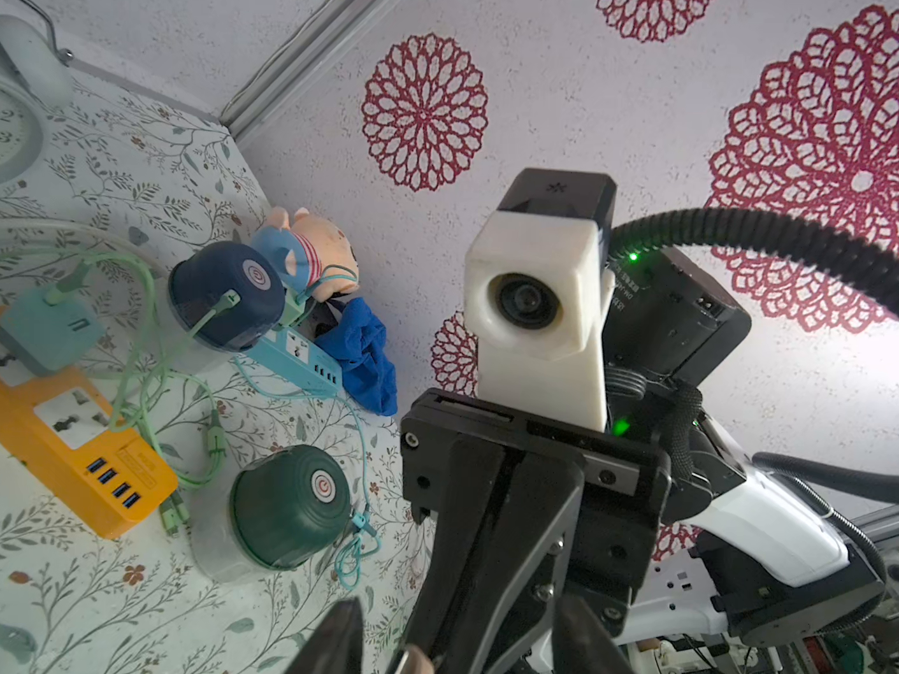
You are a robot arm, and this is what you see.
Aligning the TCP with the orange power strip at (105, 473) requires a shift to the left.
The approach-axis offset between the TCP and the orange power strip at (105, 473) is 170 mm.
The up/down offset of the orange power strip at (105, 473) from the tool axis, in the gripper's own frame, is 99 mm down.
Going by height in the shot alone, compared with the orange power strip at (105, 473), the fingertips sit lower.
